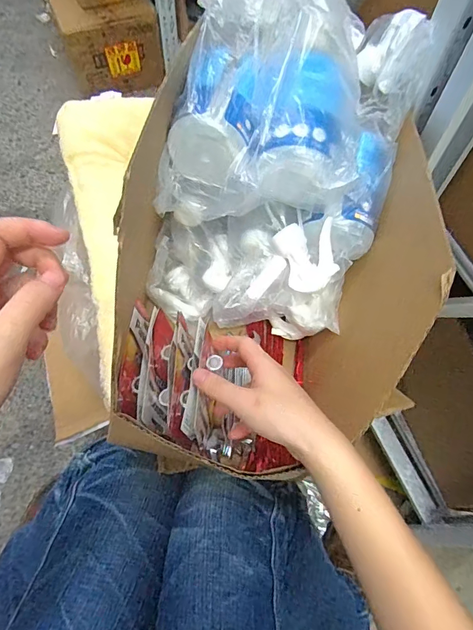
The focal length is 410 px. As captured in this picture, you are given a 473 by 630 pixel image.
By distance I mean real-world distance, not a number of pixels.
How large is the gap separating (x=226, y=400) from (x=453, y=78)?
1.090 feet

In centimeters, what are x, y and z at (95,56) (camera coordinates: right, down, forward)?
(-41.7, -76.5, 120.1)

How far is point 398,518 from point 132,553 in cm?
26.6

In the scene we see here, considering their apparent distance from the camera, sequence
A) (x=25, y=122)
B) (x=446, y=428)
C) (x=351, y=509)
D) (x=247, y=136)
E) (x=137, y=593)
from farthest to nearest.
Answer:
(x=25, y=122), (x=446, y=428), (x=137, y=593), (x=247, y=136), (x=351, y=509)

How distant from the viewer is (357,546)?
0.885 ft

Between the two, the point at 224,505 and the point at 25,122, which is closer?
the point at 224,505

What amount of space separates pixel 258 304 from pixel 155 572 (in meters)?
0.293

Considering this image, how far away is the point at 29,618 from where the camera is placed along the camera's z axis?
372mm

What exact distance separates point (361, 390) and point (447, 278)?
0.121 metres

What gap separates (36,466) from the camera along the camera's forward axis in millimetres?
815

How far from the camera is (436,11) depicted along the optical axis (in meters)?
0.342

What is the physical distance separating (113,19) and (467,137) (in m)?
1.182

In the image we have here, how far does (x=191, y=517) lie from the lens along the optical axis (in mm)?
415

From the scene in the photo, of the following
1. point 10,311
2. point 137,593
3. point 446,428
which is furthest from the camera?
point 446,428

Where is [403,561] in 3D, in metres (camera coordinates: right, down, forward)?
(0.104, 0.154, 0.254)

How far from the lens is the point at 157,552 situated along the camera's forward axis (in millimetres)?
420

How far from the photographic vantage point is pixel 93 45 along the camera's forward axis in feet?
3.879

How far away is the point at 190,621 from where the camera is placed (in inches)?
14.69

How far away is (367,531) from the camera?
26.5 centimetres

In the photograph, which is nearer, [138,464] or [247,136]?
[247,136]

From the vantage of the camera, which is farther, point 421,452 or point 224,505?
point 421,452

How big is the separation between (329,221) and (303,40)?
148mm

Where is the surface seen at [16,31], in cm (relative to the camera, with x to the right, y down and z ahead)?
(-80.0, -103.2, 147.9)
